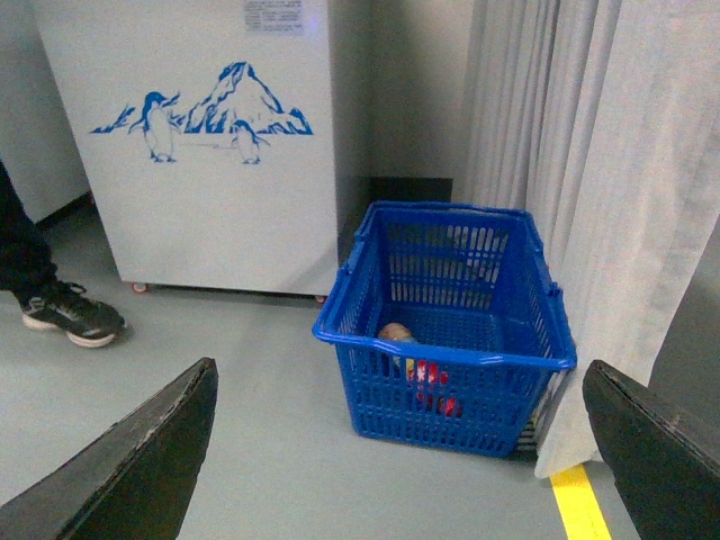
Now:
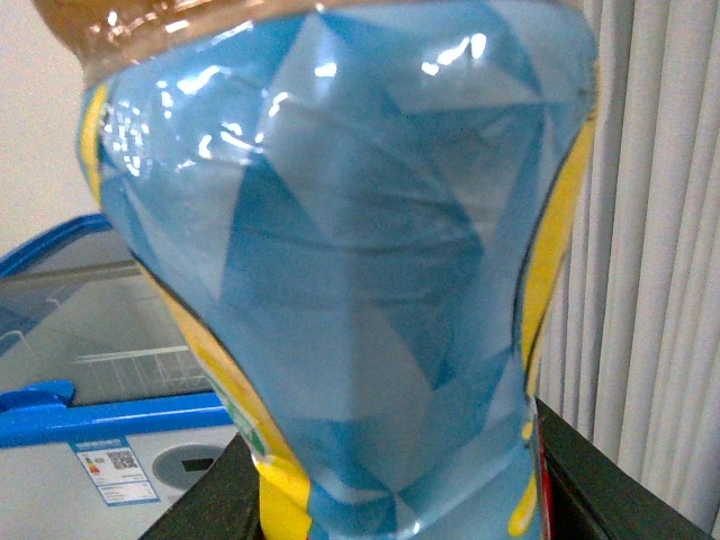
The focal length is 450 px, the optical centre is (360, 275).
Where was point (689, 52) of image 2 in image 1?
out of view
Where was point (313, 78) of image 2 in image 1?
out of view
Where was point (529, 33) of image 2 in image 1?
out of view
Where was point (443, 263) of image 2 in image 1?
out of view
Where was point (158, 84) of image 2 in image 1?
out of view
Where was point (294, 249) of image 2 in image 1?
out of view
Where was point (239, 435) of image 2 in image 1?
on the gripper
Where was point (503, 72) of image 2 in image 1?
out of view
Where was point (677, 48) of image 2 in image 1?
out of view
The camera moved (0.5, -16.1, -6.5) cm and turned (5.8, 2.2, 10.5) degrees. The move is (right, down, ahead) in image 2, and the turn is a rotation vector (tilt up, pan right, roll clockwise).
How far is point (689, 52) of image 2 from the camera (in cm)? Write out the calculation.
Same point in image 1: out of view, so can't triangulate
Estimated depth ≈ 34.0 cm
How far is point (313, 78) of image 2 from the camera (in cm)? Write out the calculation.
Same point in image 1: out of view, so can't triangulate
Estimated depth ≈ 5.1 cm
